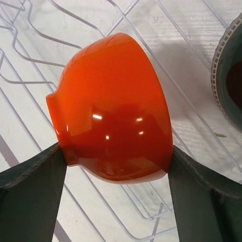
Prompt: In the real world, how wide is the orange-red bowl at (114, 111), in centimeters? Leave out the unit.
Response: 6.4

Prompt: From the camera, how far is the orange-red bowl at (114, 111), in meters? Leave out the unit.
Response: 0.114

